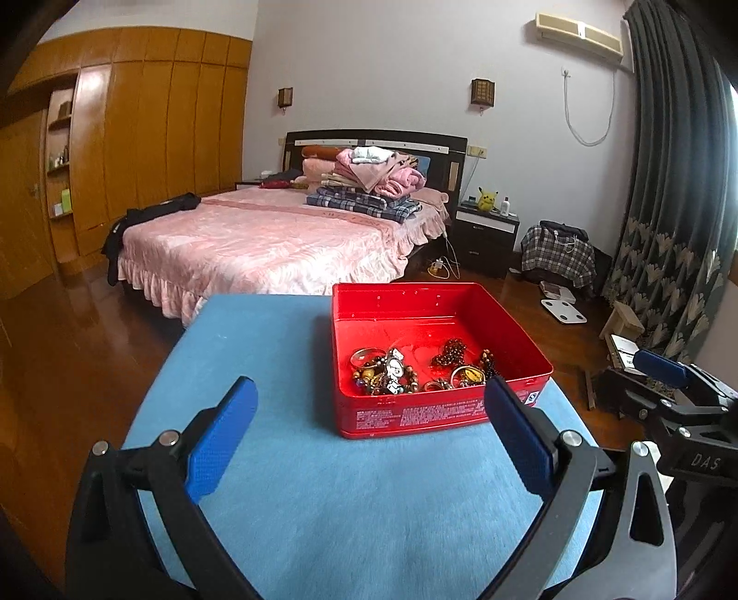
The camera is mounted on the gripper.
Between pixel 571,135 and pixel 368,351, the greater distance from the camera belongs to pixel 571,135.
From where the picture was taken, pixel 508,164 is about 1.94 metres away.
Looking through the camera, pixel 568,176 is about 1.73 metres away.
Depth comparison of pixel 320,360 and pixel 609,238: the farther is pixel 609,238.
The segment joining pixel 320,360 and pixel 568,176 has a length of 2.43 metres.
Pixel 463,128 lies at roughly 1.97 metres from the camera.
